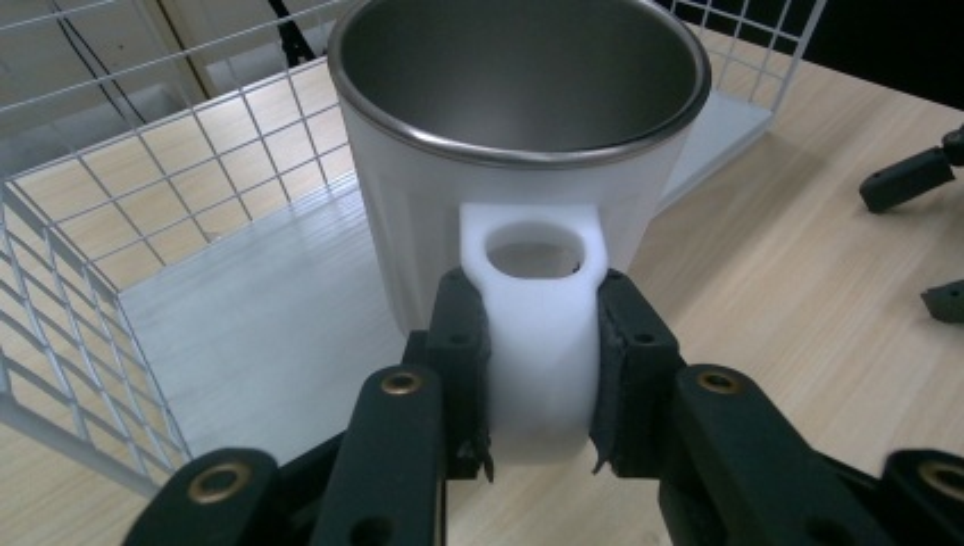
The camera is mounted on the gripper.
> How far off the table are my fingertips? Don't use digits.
One hundred fifteen millimetres.
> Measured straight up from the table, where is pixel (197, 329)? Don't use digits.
Fifteen millimetres.
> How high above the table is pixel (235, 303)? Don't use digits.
Fifteen millimetres.
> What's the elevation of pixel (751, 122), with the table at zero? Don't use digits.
Sixteen millimetres.
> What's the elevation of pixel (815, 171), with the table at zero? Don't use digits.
Zero millimetres.
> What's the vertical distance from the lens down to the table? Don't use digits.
Two hundred seven millimetres.
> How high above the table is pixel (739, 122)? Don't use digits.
Sixteen millimetres.
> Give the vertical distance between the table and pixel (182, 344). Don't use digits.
Fifteen millimetres.
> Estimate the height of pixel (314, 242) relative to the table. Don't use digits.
Fifteen millimetres.
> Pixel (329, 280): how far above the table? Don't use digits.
Fifteen millimetres.
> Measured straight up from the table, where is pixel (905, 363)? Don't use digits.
Zero millimetres.
